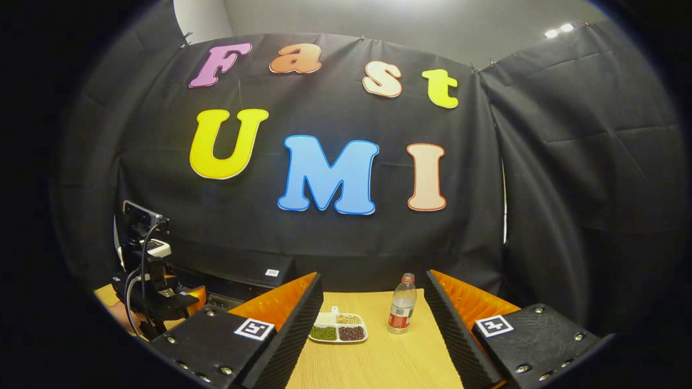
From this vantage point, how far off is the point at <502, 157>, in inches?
About 31in
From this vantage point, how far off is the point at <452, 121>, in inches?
About 33in
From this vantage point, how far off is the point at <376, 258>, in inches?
About 29in
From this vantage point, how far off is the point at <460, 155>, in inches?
About 32in
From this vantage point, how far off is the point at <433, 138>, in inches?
About 32in
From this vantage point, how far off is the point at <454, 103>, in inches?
About 33in
